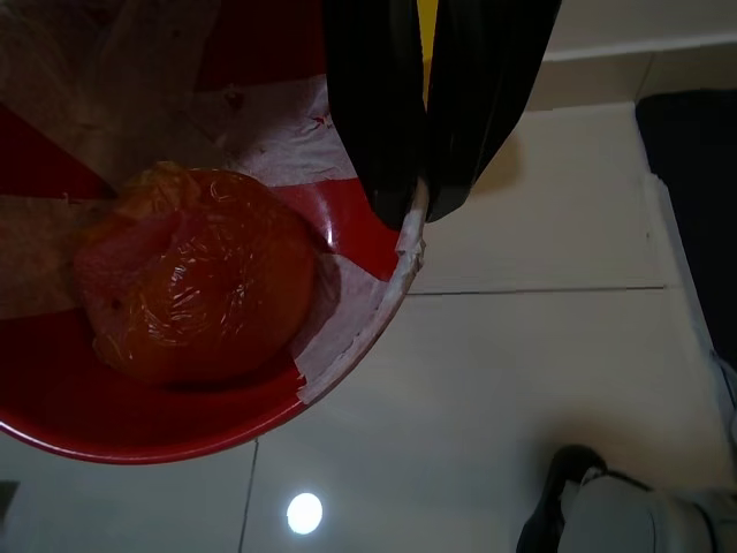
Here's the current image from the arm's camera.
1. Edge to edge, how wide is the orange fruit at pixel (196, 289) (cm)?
About 7.0 centimetres
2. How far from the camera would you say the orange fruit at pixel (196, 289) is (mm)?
About 120 millimetres
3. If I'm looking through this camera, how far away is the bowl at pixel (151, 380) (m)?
About 0.126 metres
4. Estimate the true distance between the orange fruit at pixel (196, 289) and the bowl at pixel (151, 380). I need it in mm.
About 30 millimetres
